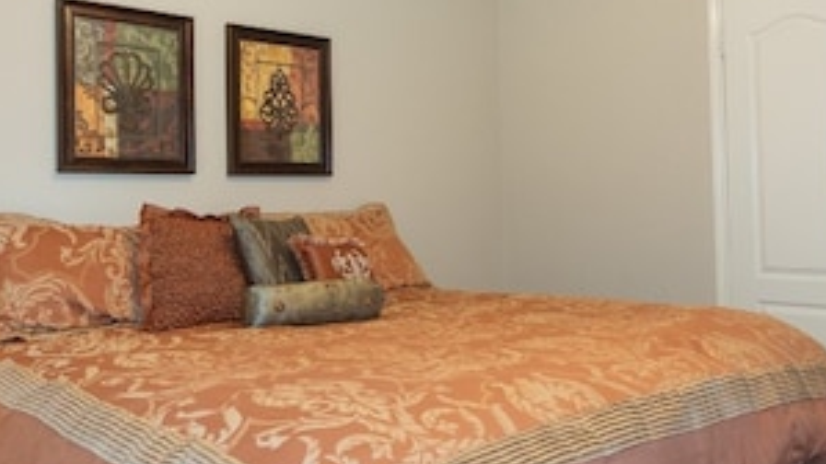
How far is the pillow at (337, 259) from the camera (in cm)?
293.6
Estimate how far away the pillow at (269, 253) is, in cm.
283.8
